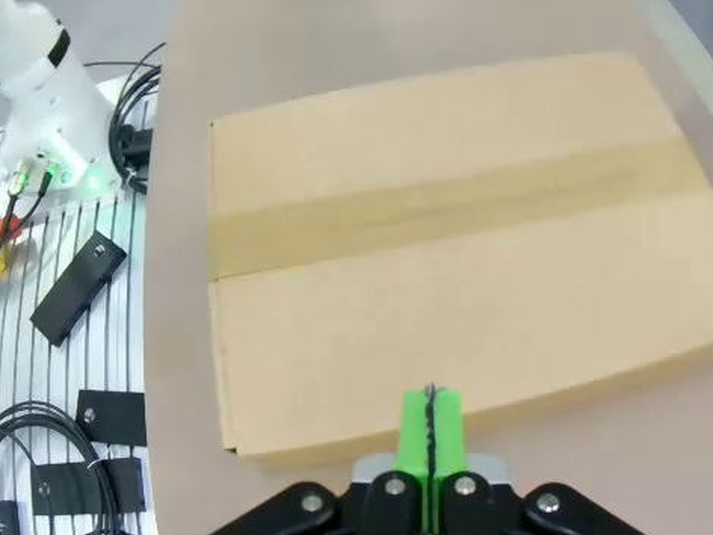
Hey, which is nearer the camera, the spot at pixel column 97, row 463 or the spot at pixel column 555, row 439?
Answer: The spot at pixel column 555, row 439, by the look of it.
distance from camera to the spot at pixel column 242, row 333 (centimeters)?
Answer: The camera is 32.2 cm from the spot at pixel column 242, row 333.
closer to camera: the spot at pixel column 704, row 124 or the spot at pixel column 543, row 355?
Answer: Looks like the spot at pixel column 543, row 355.
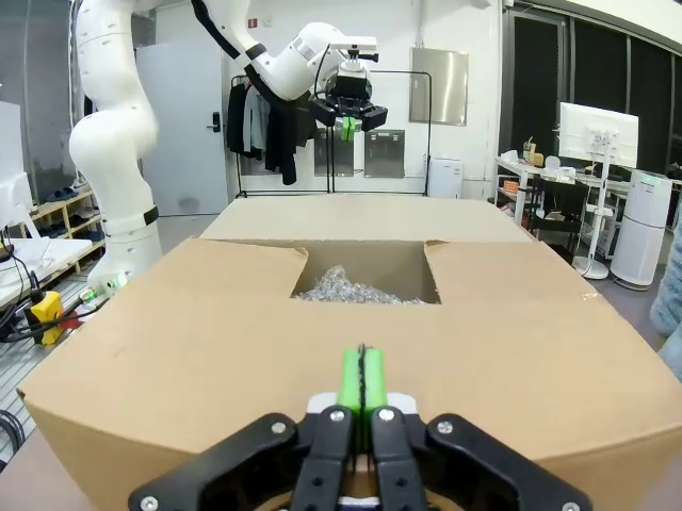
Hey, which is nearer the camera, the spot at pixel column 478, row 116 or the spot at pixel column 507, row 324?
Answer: The spot at pixel column 507, row 324, by the look of it.
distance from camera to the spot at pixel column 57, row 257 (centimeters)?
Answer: The camera is 87.3 cm from the spot at pixel column 57, row 257.
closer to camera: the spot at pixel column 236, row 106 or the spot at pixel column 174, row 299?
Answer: Looks like the spot at pixel column 174, row 299.
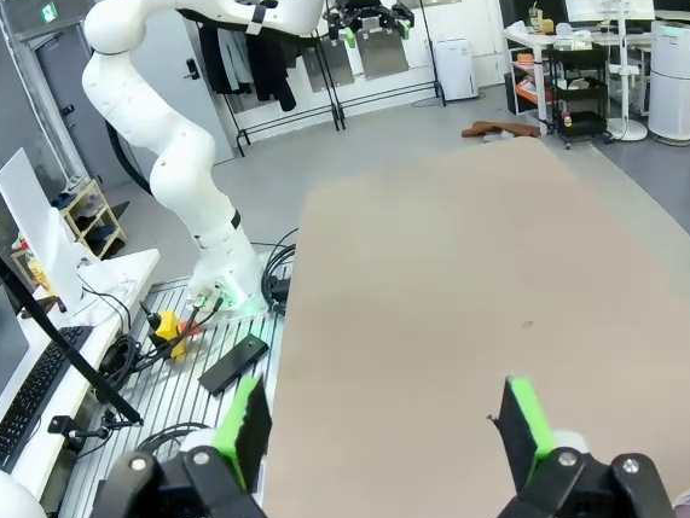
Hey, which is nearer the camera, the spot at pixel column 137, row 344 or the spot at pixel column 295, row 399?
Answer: The spot at pixel column 295, row 399, by the look of it.
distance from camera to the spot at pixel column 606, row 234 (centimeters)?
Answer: The camera is 60.1 cm from the spot at pixel column 606, row 234.
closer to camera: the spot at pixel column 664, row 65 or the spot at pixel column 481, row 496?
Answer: Looks like the spot at pixel column 481, row 496.
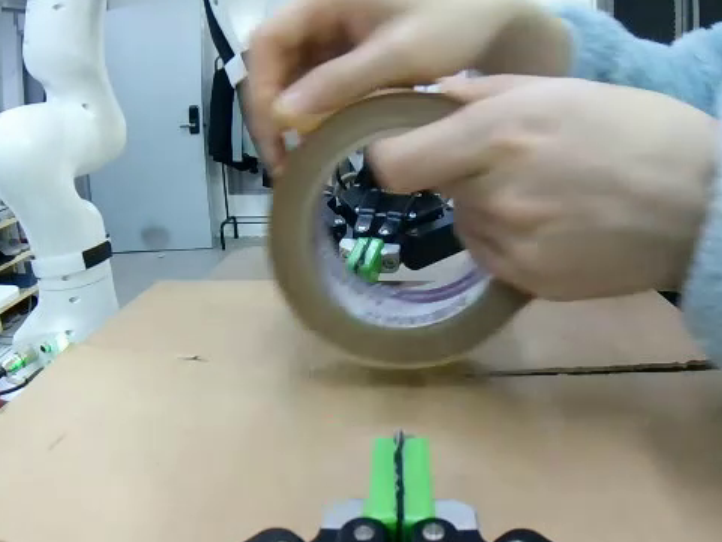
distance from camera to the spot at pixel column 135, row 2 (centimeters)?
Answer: The camera is 318.6 cm from the spot at pixel column 135, row 2.
